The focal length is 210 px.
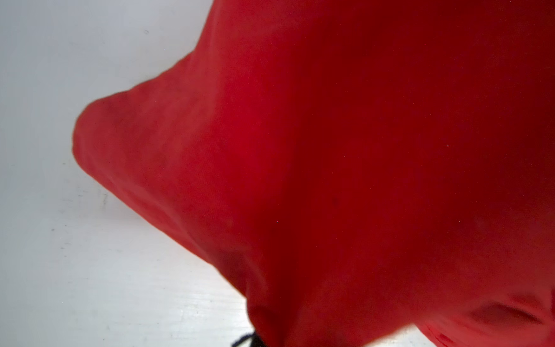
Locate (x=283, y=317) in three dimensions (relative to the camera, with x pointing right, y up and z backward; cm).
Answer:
(0.2, -4.8, -7.6)

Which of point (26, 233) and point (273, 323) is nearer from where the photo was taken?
point (273, 323)

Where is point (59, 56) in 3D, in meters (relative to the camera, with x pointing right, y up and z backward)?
(-0.175, 0.088, -0.172)

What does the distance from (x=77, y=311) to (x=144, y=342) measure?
5.3 centimetres

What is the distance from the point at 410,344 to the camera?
0.176 m

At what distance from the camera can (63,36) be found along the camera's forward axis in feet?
0.568

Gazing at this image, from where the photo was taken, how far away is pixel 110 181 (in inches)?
6.21

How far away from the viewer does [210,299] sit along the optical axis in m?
0.168

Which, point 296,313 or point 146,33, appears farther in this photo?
point 146,33

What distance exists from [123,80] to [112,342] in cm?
18.8

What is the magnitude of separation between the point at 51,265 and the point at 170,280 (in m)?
0.087

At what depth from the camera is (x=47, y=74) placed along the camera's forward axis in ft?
0.557

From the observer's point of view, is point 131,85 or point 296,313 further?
point 131,85

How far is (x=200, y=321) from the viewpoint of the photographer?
166 millimetres

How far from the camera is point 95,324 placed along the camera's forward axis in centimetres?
16.1

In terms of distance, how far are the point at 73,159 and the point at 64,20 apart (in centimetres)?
10.7

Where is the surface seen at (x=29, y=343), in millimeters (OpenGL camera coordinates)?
(-178, -114, -157)

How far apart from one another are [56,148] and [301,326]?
212 millimetres

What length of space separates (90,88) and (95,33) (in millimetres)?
44

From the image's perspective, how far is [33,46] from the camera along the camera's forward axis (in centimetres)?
17.1

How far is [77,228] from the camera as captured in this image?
0.164 metres
